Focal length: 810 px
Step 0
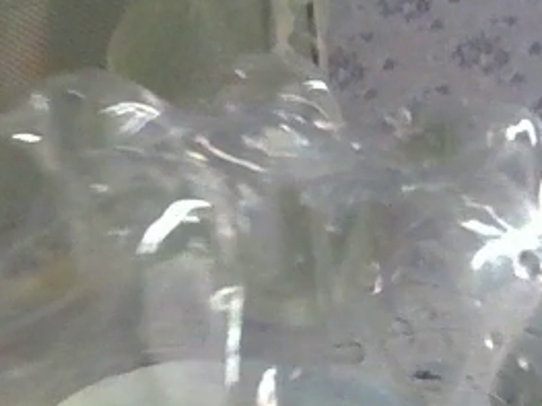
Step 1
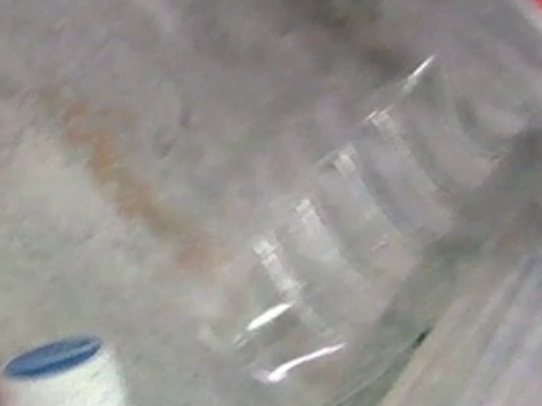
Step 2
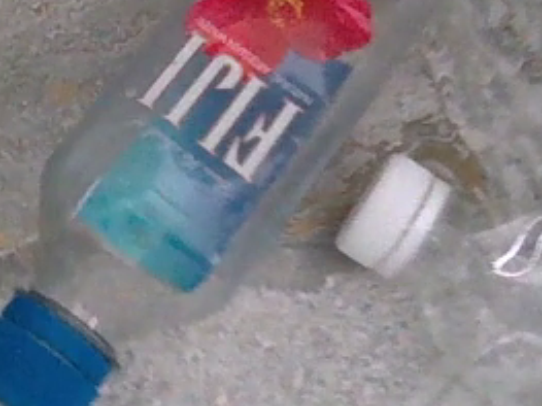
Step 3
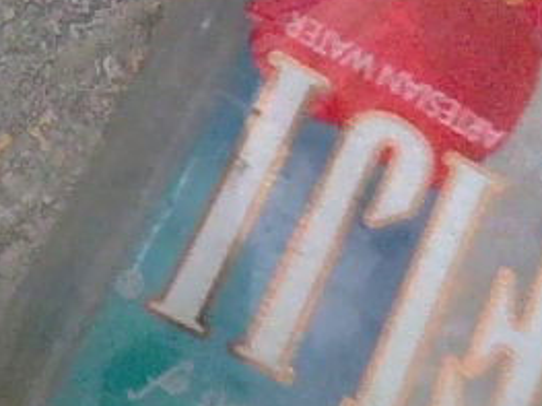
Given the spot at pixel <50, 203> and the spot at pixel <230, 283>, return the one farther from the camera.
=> the spot at pixel <50, 203>
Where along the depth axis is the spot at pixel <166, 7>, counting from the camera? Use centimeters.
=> 12.1 centimeters
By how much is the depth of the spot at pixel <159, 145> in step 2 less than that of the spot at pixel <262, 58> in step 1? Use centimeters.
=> 5.4 centimeters
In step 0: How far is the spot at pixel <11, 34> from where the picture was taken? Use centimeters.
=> 42.4 centimeters
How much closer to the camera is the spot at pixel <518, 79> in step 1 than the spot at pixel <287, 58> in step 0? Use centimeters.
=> 17.9 centimeters
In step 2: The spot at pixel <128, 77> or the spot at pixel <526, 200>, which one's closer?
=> the spot at pixel <128, 77>
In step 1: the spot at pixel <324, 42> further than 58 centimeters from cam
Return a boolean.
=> false
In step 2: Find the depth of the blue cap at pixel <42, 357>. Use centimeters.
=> 17.3 centimeters
